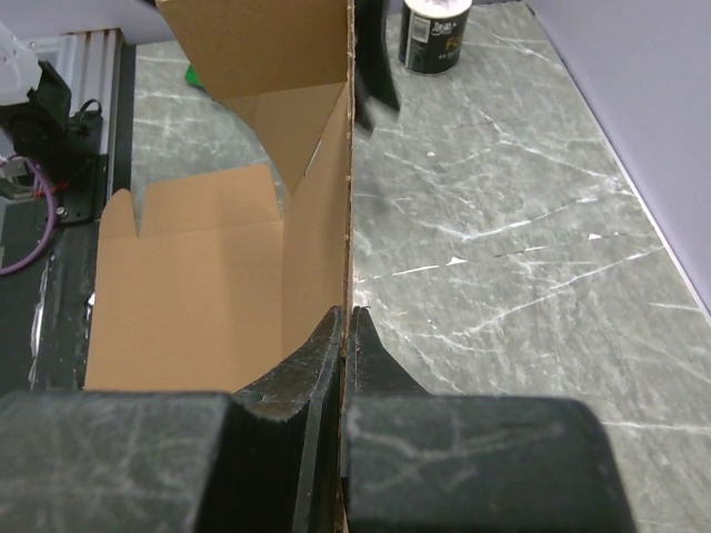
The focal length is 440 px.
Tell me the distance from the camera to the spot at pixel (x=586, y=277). Somewhere near 562 millimeters.
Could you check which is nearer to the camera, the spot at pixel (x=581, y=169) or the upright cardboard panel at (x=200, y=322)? Closer: the upright cardboard panel at (x=200, y=322)
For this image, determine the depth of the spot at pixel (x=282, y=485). The camera is 55 millimeters from the spot at pixel (x=282, y=485).
